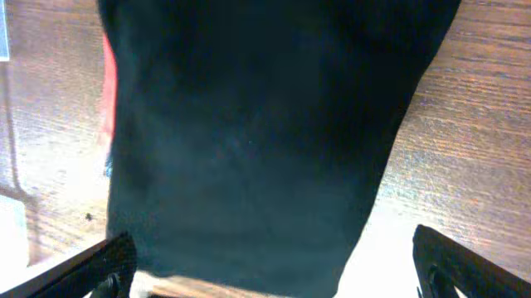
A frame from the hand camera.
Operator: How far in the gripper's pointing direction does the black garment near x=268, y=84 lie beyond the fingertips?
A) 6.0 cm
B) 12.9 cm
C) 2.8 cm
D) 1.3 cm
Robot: A)
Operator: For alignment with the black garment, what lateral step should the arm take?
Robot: right by 0.2 cm
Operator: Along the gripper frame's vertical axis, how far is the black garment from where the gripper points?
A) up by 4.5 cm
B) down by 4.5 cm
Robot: A)
